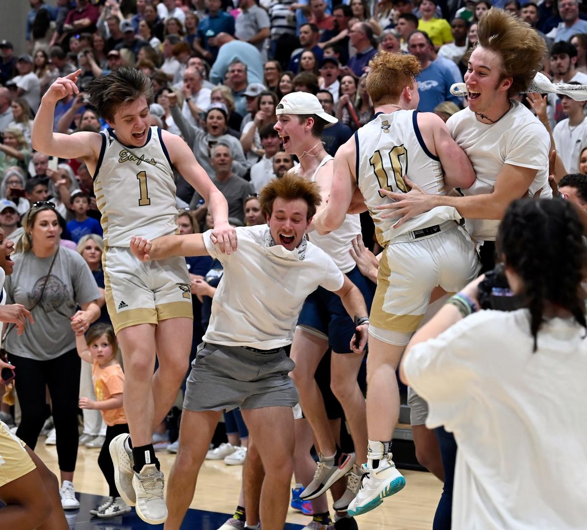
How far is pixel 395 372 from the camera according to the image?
12.8 feet

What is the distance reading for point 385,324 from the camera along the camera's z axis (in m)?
3.87

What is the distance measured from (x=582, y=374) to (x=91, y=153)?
9.34 feet

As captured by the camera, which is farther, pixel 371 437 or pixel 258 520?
pixel 258 520

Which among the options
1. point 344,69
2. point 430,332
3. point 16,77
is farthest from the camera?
point 16,77

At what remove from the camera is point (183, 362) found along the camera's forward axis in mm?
4301

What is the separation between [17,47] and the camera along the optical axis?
54.7 feet

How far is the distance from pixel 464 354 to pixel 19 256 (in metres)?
4.88

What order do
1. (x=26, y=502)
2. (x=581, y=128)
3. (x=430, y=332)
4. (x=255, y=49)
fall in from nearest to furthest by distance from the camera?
(x=430, y=332) < (x=26, y=502) < (x=581, y=128) < (x=255, y=49)

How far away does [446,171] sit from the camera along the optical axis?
391 centimetres

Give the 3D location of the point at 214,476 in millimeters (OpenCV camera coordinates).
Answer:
(-649, 1731, 6688)

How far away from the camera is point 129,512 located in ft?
19.0

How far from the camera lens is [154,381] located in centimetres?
439

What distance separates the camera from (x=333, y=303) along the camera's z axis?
4.95 m

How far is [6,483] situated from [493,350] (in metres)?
2.48

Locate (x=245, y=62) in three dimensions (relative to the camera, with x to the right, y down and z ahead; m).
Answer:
(-0.66, -2.77, 11.21)

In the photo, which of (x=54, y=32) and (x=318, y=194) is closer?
(x=318, y=194)

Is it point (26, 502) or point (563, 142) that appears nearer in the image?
point (26, 502)

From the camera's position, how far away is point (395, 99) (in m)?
4.07

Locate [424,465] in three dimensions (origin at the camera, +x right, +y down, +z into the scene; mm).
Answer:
(644, 985, 4020)

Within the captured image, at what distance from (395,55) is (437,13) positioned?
6695 millimetres

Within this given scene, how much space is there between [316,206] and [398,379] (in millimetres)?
3048

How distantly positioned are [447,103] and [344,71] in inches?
117
